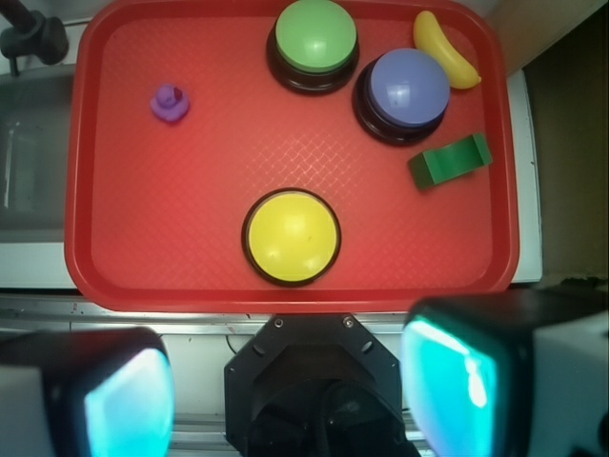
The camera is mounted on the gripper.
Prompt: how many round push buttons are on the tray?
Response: three buttons

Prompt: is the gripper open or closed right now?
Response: The gripper is open.

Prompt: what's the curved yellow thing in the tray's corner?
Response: a toy banana

Prompt: distance from point <271, 168> to the yellow button at <291, 237>?
Response: Roughly 7.5 centimeters in a straight line.

Prompt: Find the distance between the blue-purple button at <407, 86> and the camera.
Response: About 25.7 centimeters from the camera.

Prompt: distance camera the red tray at <287, 298>
Response: About 27.0 centimeters.

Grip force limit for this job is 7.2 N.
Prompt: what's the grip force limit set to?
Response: 7.2 N

